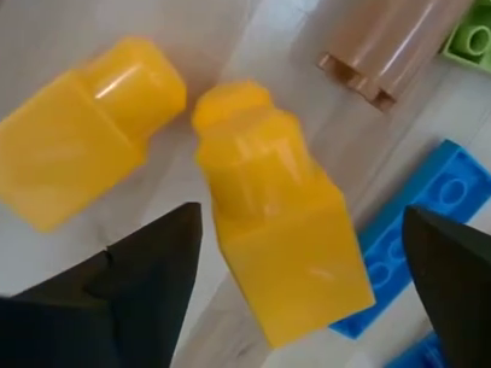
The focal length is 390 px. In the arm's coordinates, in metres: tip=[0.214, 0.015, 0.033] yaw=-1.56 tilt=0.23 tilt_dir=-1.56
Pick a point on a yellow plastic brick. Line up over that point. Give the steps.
Yellow plastic brick: pixel (279, 223)
Going straight down, the gripper lands at: (305, 219)
Error right in the image ≈ -0.011 m
Error up in the image ≈ 0.008 m
Image right, in the arm's axes = (cos(yaw), sin(yaw)) = (cos(-1.56), sin(-1.56)) = (0.011, -1.000)
Image up, in the arm's axes = (-sin(yaw), cos(yaw)) = (1.000, 0.011)
Move = error right × image right + error up × image up = -0.011 × (0.011, -1.000) + 0.008 × (1.000, 0.011) = (0.008, 0.011) m
New position = tip + move = (0.214, 0.015) + (0.008, 0.011) = (0.222, 0.026) m
Length of the move = √(0.008² + 0.011²) = 0.014 m
Lined up already (within 0.02 m)? 0.014 < 0.02, so yes
